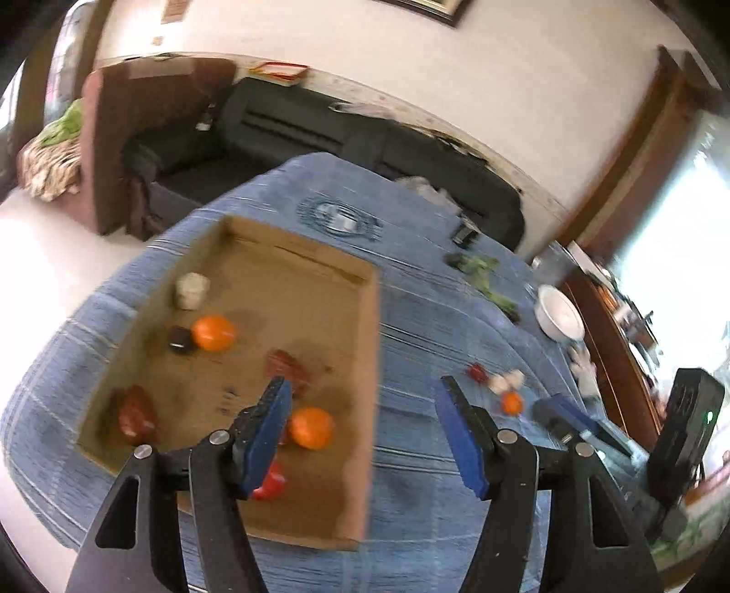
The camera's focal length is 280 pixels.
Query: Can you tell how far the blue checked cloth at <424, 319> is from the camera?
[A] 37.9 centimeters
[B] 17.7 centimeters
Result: A
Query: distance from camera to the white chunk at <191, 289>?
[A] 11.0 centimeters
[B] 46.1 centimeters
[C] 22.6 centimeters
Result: C
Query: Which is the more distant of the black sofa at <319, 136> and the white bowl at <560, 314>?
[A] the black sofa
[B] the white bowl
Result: A
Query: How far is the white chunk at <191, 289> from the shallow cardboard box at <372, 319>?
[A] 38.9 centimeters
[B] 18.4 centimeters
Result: B
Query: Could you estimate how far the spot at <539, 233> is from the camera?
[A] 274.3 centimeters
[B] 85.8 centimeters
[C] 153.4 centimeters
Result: C
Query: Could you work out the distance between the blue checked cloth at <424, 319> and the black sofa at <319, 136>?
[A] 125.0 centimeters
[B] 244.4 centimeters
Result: A
